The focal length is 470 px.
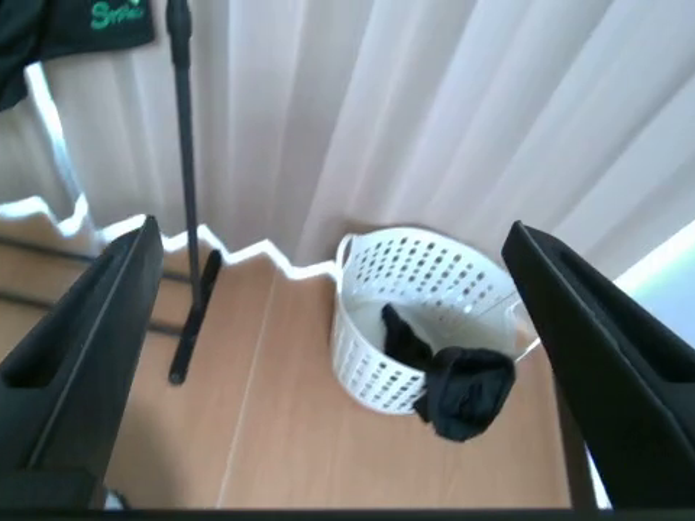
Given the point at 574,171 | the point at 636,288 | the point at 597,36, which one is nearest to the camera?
the point at 597,36

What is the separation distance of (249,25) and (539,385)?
1.231m

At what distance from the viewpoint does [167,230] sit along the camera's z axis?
1297 mm

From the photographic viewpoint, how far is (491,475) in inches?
47.63

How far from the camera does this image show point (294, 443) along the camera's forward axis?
3.652 feet

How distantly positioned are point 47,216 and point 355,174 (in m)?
0.941

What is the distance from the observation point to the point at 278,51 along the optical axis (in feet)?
2.885

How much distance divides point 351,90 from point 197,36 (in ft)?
1.030

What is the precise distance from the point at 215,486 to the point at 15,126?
0.992 metres

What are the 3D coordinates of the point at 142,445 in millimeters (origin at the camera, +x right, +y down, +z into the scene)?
(-474, 427, 1016)

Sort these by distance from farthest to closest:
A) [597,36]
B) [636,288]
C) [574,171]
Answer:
[636,288] > [574,171] > [597,36]

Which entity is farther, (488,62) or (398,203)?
(398,203)

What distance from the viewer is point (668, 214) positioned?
3.524ft

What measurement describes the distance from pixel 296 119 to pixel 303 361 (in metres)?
0.626

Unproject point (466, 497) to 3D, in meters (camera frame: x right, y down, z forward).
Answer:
(0.289, 0.582, 1.161)

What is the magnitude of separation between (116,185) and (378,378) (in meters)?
0.848

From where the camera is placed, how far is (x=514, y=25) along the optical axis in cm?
75.9

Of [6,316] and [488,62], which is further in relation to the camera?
[6,316]

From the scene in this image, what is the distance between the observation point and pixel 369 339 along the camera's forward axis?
1331mm

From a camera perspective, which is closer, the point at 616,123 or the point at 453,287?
the point at 616,123

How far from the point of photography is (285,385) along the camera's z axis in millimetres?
1189

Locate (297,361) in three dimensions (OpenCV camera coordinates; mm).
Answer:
(-138, 272, 1238)

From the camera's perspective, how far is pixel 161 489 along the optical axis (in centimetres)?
97.7
